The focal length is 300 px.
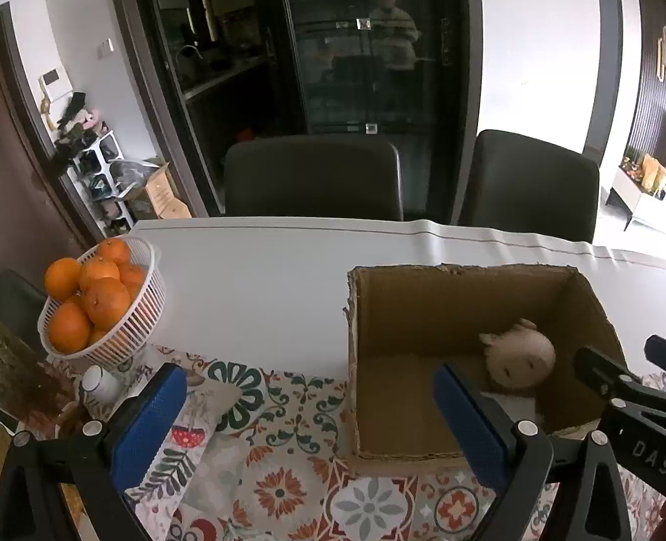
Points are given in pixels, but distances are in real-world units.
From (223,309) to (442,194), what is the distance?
1.382 m

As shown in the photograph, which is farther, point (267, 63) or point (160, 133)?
point (160, 133)

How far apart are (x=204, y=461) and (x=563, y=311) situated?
0.425m

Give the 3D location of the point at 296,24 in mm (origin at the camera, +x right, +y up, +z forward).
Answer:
(-129, 1048, 942)

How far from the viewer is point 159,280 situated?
16.58 inches

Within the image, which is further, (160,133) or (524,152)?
(160,133)

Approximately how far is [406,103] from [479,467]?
139.7 cm

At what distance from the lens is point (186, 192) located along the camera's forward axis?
1566 millimetres

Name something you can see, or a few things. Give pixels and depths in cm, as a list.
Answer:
- patterned cloth (284, 476): 25.5 cm
- small white cup (100, 383): 25.9 cm

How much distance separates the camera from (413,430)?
0.897 feet

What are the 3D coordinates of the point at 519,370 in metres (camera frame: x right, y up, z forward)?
(0.190, -0.097, 0.247)

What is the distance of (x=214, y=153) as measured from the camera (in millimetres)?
1848

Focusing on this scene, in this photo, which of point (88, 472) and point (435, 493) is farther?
point (435, 493)

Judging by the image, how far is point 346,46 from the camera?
1008 mm

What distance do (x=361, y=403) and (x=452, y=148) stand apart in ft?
4.423

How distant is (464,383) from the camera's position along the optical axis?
9.2 cm

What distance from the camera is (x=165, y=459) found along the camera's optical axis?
0.220m

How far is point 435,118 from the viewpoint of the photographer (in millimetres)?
1193
